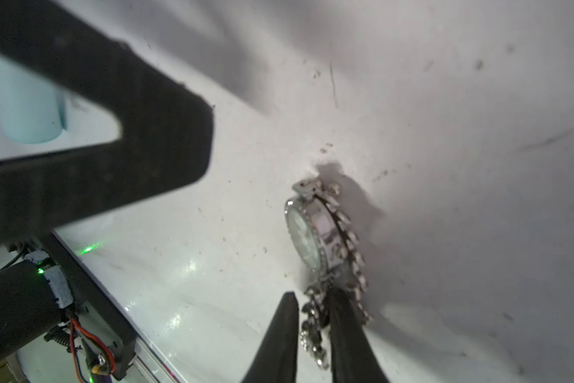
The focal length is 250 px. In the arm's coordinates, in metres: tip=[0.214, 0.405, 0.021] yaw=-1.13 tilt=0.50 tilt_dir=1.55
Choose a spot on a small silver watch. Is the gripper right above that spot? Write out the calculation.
Small silver watch: pixel (313, 239)
Going straight down, the gripper lands at: (313, 304)
Gap right in the picture ≈ 0.003 m
Gap up in the picture ≈ 0.030 m
Picture right, in the arm's axes = (cos(yaw), sin(yaw)) = (cos(-1.13), sin(-1.13)) = (0.427, -0.904)
Picture up, in the arm's axes = (-sin(yaw), cos(yaw)) = (0.904, 0.427)
Move = gap right × picture right + gap up × picture up = 0.003 × (0.427, -0.904) + 0.030 × (0.904, 0.427) = (0.028, 0.010) m
Goal = tip + move = (0.214, 0.405) + (0.028, 0.010) = (0.242, 0.415) m
Length of the move = √(0.028² + 0.010²) = 0.030 m
Lined up (within 0.02 m)? 0.030 ≥ 0.02, so no
